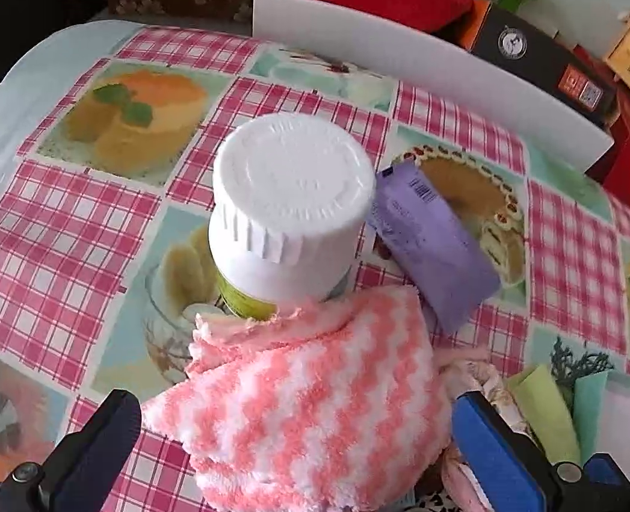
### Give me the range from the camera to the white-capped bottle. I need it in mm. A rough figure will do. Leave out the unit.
104

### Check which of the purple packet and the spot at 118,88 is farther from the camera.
spot at 118,88

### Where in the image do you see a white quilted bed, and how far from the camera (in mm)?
Not found.

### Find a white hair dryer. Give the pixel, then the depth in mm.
No white hair dryer in this image.

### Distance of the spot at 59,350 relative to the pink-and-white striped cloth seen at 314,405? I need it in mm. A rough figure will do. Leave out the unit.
141

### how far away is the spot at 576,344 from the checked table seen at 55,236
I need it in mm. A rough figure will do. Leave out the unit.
359

